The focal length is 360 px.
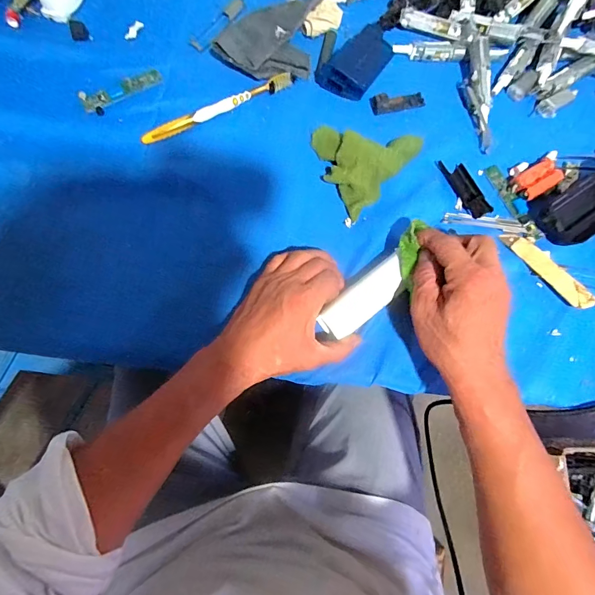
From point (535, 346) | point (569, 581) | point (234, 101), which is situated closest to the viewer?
point (569, 581)

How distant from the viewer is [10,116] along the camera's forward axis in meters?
0.40

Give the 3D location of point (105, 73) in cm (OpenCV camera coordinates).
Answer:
(-22.3, -26.0, 42.3)

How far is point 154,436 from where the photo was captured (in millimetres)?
287

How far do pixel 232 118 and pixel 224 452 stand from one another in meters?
0.42

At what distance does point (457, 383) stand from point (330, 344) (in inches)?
4.30

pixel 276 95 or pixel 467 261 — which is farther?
pixel 276 95

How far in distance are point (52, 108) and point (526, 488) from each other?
0.58 metres

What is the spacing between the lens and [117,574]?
360 mm

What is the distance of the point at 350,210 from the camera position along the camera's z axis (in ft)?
1.25

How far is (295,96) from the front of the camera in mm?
424

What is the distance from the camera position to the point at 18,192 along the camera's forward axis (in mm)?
395

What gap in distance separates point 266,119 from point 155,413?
1.086 ft

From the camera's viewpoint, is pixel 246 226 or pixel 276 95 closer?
pixel 246 226

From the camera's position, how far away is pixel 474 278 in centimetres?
27.8

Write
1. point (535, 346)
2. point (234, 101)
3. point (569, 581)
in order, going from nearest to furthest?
point (569, 581) → point (535, 346) → point (234, 101)

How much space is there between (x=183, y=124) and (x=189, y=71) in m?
0.08

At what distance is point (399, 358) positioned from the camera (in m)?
0.35

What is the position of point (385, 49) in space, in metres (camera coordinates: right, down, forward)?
(0.102, -0.287, 0.421)

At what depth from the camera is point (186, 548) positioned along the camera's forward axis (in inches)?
14.93

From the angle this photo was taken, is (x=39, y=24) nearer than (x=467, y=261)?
No

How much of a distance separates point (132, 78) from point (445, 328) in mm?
438

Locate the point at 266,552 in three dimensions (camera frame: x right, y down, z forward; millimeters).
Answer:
(-32, 261, 373)
